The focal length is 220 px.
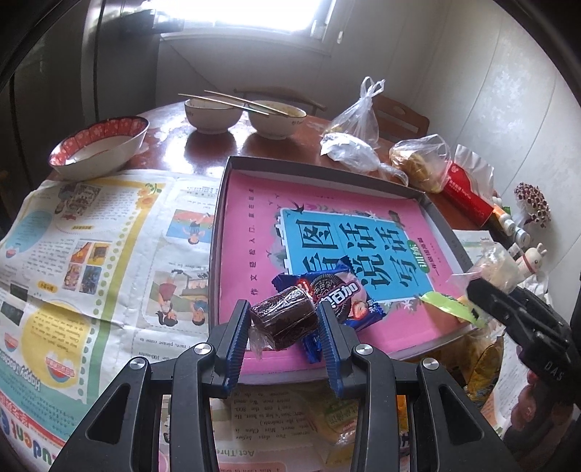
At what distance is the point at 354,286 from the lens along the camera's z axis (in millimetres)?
160

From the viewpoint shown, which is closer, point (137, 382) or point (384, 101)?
point (137, 382)

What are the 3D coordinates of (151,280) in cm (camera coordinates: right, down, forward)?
(-10.9, 2.6, 15.8)

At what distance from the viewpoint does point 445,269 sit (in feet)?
0.788

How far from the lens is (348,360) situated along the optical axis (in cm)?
7.4

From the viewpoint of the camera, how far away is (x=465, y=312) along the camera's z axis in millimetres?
158

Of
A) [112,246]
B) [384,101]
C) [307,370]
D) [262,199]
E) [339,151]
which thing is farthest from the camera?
[384,101]

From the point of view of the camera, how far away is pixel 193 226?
205 millimetres

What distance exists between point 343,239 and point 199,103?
1.203ft

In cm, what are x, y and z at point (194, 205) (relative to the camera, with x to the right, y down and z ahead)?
(-9.8, -4.7, 22.5)

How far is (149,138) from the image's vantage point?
315 millimetres

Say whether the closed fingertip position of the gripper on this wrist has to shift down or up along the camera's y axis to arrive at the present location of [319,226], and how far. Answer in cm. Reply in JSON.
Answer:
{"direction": "up", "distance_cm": 5.8}

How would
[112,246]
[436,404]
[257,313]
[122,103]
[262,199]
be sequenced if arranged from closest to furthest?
[436,404] < [257,313] < [112,246] < [262,199] < [122,103]

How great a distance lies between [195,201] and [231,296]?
0.128 meters

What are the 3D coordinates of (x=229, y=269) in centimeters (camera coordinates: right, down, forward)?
(-4.4, 1.6, 17.2)

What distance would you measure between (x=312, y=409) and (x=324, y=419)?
10 millimetres

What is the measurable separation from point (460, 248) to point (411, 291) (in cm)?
12.5

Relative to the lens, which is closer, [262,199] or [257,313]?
[257,313]

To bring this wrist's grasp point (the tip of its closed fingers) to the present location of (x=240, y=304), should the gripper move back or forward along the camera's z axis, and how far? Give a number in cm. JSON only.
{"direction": "back", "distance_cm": 1.8}

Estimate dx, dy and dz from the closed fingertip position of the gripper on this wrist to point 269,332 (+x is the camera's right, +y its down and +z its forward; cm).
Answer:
(-0.7, 0.5, -2.8)

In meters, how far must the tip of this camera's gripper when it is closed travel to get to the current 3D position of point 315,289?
0.031

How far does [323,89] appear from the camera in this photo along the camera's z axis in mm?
1008

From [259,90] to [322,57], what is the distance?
39.3 centimetres

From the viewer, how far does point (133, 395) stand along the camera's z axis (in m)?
0.047

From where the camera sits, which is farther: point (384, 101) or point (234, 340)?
point (384, 101)

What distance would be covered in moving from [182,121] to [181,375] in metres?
0.487

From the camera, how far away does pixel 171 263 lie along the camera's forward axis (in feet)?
0.568
